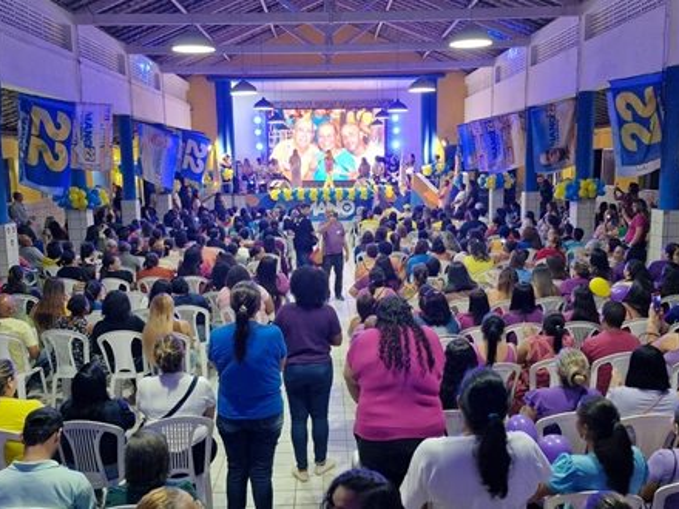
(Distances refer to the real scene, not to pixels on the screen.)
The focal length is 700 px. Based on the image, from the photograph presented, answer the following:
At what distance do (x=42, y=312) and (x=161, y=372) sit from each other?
2.58 m

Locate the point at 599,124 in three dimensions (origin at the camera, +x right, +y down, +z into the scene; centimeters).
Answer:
(666, -334, 1811)

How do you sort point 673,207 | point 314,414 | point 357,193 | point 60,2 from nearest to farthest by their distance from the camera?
point 314,414 → point 673,207 → point 60,2 → point 357,193

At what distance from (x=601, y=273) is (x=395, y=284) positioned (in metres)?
2.11

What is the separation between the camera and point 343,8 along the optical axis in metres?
15.4

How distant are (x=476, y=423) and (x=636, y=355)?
154 centimetres

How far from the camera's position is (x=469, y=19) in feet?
36.8

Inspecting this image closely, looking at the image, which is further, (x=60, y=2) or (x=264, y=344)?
(x=60, y=2)

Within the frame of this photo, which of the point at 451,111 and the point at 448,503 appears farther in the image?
the point at 451,111

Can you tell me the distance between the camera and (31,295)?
7070mm

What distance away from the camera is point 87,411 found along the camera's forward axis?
366cm

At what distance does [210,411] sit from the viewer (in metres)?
3.86

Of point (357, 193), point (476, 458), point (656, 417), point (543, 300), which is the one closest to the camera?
point (476, 458)

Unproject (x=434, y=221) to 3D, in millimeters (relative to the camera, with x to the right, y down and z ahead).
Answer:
(1865, -653, 13869)

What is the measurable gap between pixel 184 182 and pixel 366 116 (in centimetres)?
982

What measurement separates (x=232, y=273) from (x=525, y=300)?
8.35ft

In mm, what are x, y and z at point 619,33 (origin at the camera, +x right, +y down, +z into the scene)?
(3982, -3150, 10051)

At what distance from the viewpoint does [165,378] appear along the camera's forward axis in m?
3.75

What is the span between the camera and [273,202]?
21.4 m

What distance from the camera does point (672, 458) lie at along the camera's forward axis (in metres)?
3.01

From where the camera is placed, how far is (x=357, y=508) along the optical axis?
1.95m

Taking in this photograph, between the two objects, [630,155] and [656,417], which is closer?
[656,417]

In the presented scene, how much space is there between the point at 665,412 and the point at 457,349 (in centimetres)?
110
